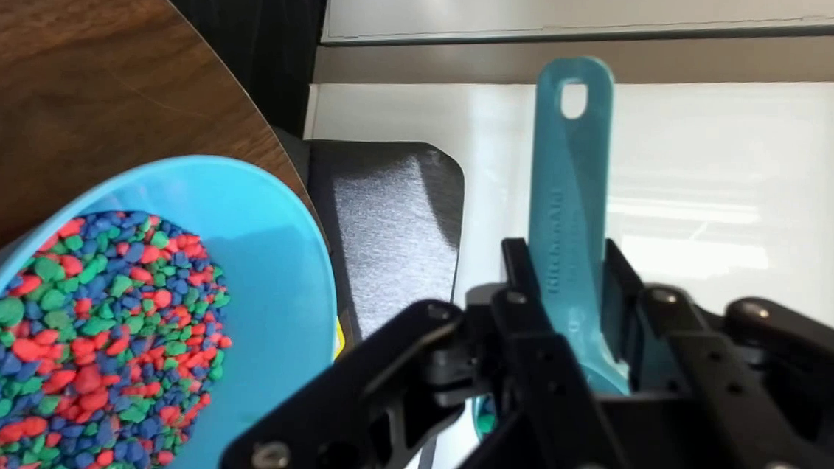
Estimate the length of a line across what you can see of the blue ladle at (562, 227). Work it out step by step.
Actual size: about 2.2 cm
Opposite edges: (529, 229), (605, 225)
Size in pixels = sqrt((605 - 529)^2 + (229 - 225)^2) = 76 px
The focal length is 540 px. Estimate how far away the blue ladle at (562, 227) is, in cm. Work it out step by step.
Distance from the camera = focal length * actual size / size in pixels = 540 * 2.2 / 76 = 15.6 cm
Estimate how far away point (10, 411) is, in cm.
18.3
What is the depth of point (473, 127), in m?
1.430
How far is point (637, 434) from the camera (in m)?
0.088
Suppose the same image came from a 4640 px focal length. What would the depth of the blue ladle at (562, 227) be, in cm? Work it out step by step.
Distance from the camera = focal length * actual size / size in pixels = 4640 * 2.2 / 76 = 134.3 cm
